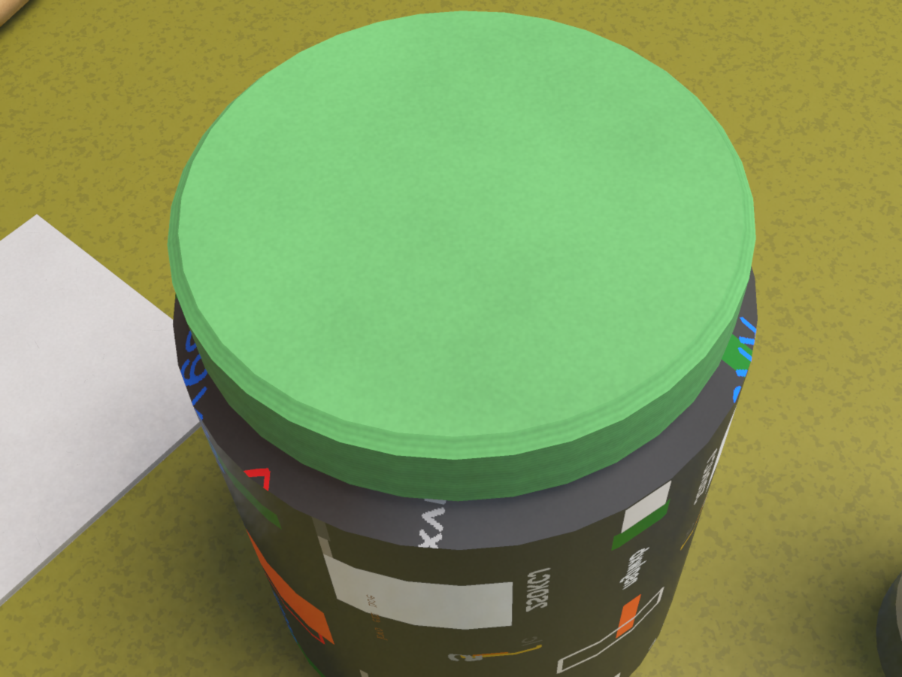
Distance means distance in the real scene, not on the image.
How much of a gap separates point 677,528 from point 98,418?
6.20 inches

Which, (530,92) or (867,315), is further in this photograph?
(867,315)

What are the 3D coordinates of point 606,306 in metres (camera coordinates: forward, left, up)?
(0.144, -0.020, 0.004)

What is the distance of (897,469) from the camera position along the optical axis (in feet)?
0.854

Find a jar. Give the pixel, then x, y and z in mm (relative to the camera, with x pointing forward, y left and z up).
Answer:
(466,340), at (142, -2, 0)

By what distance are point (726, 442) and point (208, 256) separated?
156 mm

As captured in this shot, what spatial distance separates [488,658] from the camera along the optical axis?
182mm

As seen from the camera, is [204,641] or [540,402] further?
[204,641]

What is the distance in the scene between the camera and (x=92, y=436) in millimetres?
271

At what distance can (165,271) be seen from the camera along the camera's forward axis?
303 millimetres

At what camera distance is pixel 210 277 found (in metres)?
0.149

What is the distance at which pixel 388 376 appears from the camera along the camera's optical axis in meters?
0.139

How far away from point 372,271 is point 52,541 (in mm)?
145

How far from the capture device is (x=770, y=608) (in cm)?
24.2

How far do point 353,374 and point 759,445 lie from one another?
154 millimetres

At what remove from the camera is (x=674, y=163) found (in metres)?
0.158

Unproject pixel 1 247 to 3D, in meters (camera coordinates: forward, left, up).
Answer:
(0.307, 0.124, 0.025)
